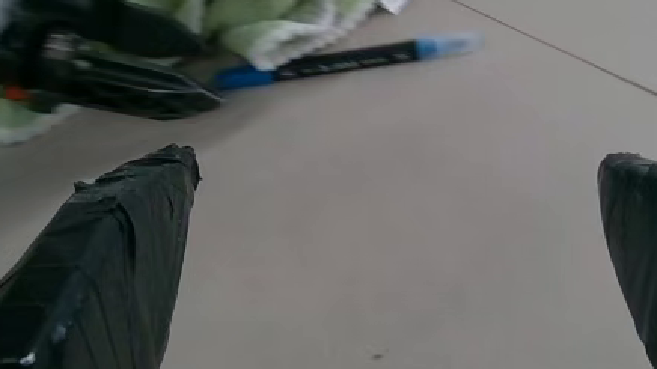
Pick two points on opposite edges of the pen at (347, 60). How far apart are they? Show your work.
Physical size ≈ 14.6 cm
Opposite edges: (214, 82), (480, 40)
Size in pixels = √((480 − 214)² + (82 − 40)²) = 269 px
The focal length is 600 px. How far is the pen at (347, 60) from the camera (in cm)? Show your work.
Distance from the camera = focal length × physical size / size in pixels = 600 × 14.6 / 269 = 32.6 cm
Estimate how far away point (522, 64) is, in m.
0.299
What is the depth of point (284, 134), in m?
0.293
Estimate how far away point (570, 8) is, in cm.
32.7
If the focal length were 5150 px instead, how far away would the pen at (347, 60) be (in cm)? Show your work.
Distance from the camera = focal length × physical size / size in pixels = 5150 × 14.6 / 269 = 279.5 cm
